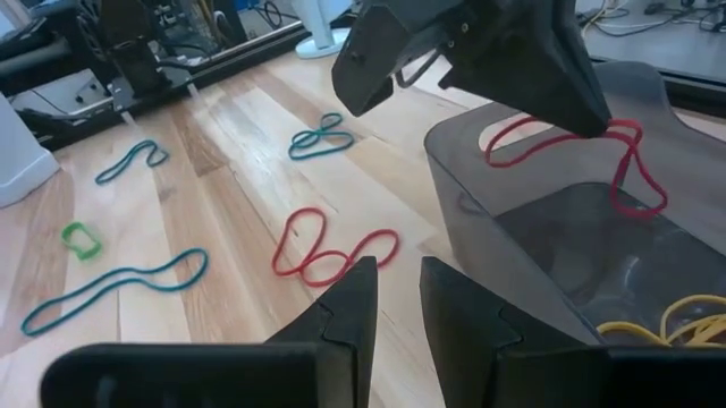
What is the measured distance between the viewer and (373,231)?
0.889ft

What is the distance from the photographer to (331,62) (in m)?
0.565

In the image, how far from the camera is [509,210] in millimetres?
251

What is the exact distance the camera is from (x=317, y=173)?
34.5cm

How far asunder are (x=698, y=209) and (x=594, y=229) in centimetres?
5.0

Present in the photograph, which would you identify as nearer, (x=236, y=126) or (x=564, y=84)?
(x=564, y=84)

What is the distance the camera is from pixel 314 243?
0.276 metres

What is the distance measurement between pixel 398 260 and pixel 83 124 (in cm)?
57.1

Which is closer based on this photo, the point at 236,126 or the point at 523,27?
the point at 523,27

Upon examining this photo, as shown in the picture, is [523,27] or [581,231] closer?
[523,27]

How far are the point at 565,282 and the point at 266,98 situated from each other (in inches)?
17.52

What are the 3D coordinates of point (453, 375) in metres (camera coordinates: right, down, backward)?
(0.019, 0.036, -0.079)

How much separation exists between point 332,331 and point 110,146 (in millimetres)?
580

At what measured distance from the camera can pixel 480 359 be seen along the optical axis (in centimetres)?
6.5

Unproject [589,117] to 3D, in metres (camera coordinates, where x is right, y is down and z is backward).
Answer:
(0.106, -0.042, -0.172)

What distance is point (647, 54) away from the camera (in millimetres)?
2113

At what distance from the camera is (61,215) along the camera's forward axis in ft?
1.299
